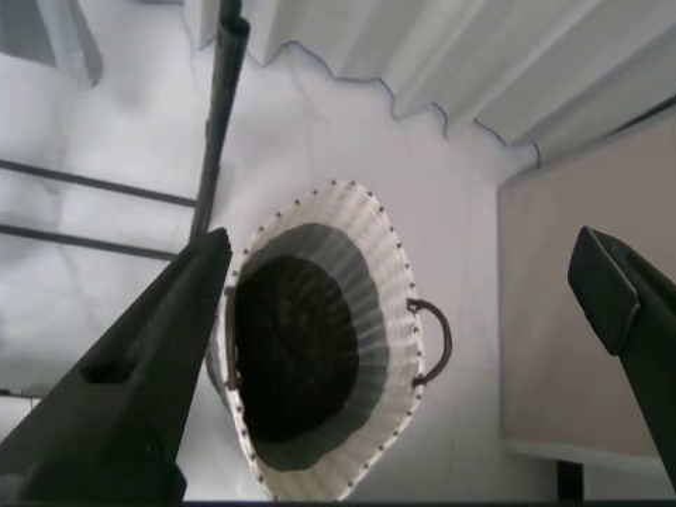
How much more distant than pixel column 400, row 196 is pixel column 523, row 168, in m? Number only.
0.209

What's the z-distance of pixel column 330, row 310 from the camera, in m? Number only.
1.110

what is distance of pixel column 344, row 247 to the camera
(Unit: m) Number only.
0.976

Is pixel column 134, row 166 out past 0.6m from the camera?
yep

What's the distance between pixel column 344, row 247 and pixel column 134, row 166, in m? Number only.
0.570

